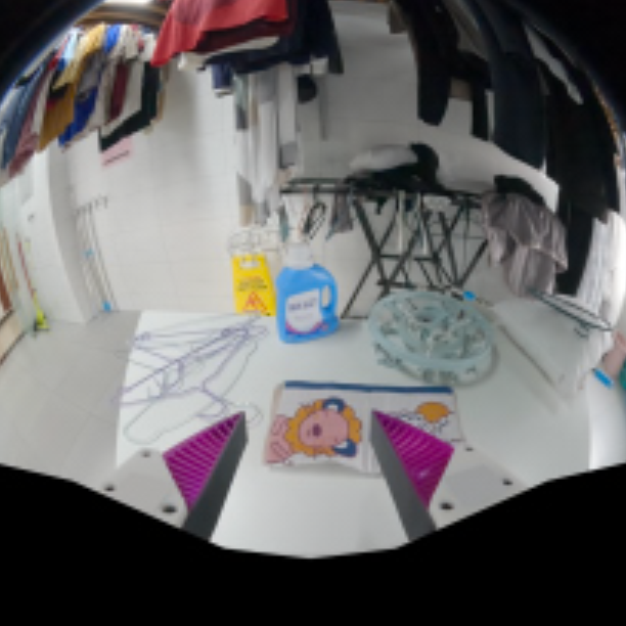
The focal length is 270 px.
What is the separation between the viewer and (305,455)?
0.384 meters

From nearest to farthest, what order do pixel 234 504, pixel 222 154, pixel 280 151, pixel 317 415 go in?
pixel 234 504, pixel 317 415, pixel 280 151, pixel 222 154

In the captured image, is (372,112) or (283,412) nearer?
(283,412)

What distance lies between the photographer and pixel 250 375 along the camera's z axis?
1.824ft

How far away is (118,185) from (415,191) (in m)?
2.058

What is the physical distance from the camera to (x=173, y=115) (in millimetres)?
1213

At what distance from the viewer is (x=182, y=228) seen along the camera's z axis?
1.699 metres

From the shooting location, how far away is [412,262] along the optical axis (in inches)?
63.19

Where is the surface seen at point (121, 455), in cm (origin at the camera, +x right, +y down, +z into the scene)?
(-35.4, 26.3, 34.2)

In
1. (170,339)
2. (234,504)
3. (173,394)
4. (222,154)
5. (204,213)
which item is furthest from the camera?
(204,213)

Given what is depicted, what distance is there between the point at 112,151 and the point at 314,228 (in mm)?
1816

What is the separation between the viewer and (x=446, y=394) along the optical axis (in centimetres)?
47.9

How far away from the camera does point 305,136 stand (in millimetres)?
1327

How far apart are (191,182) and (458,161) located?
1.752 meters

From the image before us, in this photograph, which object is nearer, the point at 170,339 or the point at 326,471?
the point at 326,471

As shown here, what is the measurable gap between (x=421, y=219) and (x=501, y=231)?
38.8 cm

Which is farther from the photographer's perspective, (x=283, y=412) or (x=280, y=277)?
(x=280, y=277)

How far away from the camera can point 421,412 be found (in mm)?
446

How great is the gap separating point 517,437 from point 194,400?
2.143ft

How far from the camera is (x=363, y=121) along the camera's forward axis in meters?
1.254

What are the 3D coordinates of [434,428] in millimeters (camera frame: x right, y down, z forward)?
(217, 205, 414)

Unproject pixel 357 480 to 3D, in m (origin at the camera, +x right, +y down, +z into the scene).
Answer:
(0.068, 0.252, 0.345)

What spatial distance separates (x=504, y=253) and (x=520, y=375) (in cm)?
75.2
